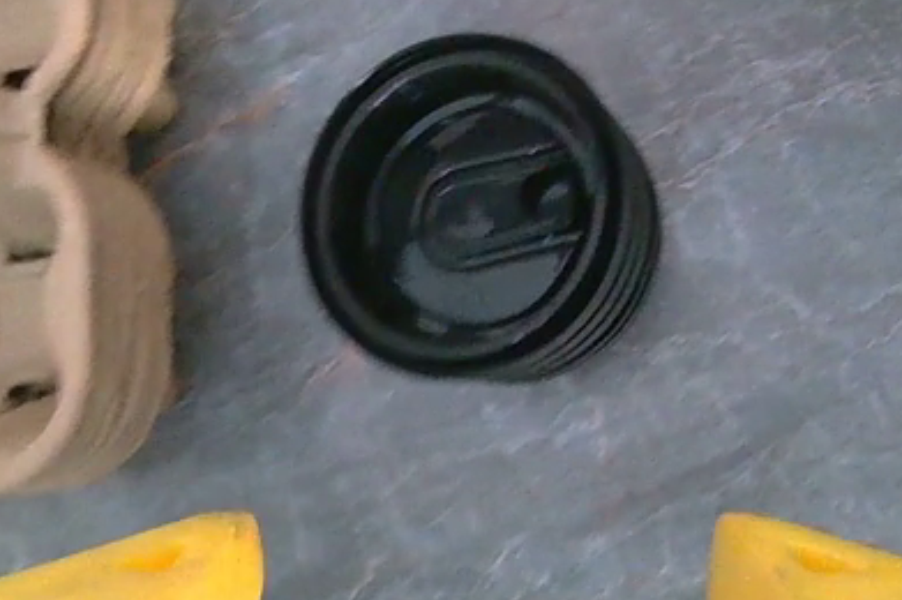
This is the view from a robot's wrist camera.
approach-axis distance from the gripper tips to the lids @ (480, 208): 16 centimeters.
